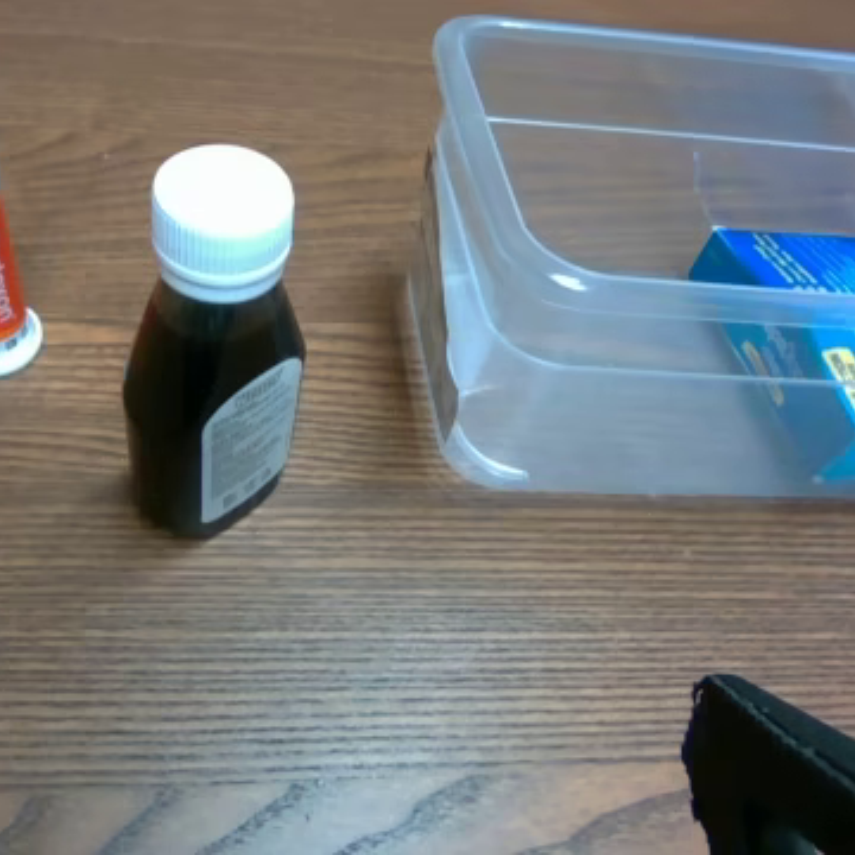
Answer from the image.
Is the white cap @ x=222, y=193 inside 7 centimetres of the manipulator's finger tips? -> no
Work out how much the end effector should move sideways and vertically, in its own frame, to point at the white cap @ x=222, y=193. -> 1.9 centimetres left; 4.6 centimetres up
